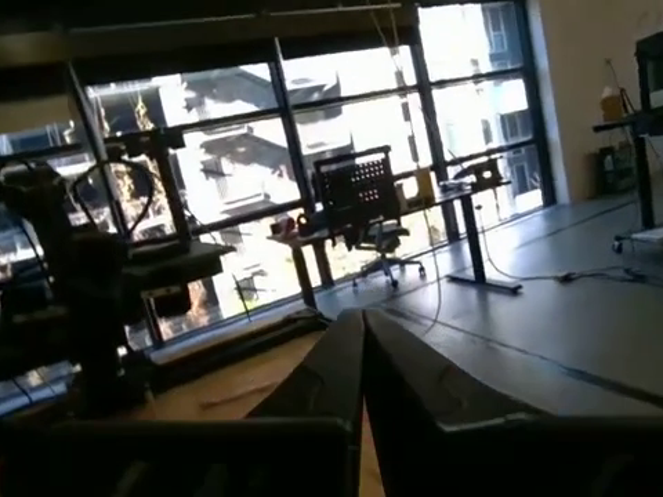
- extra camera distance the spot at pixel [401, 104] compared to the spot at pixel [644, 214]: 0.98 meters
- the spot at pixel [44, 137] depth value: 3.13 meters
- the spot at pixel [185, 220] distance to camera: 1.60 meters
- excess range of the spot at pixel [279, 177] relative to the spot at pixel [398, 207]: 1.21 meters
